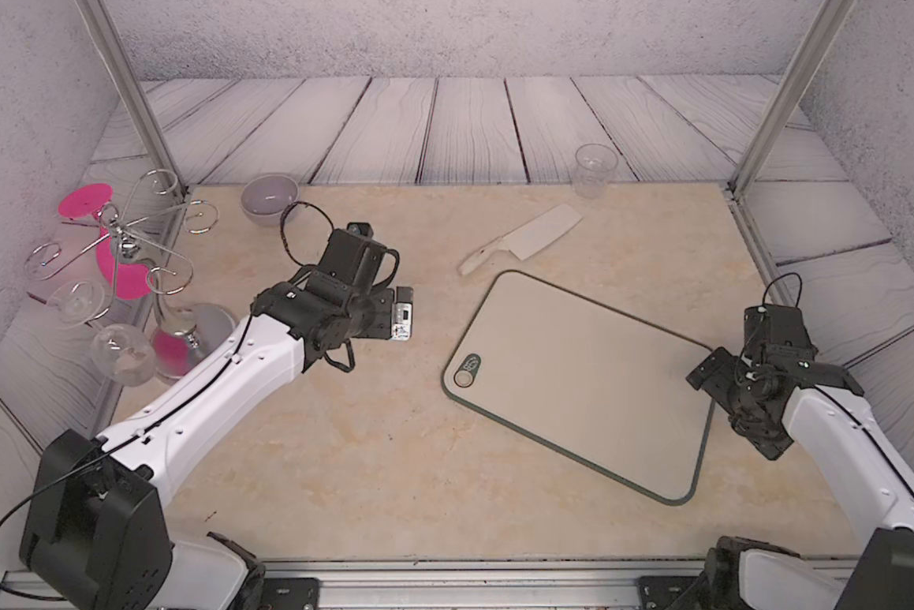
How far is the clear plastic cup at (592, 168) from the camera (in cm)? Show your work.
Physical span ≈ 11.4 cm
Edges: (582, 195), (602, 141)
Apparent span = √((602 − 582)² + (195 − 141)²) = 58 px
Focal length ≈ 600 px
Distance from the camera = focal length × physical span ÷ apparent span = 600 × 11.4 ÷ 58 = 117.9 cm
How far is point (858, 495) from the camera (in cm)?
47.8
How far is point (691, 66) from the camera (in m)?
1.07
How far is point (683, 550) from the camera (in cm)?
80.0
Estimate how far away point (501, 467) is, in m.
0.87
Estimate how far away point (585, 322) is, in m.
1.02
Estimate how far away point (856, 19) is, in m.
0.94
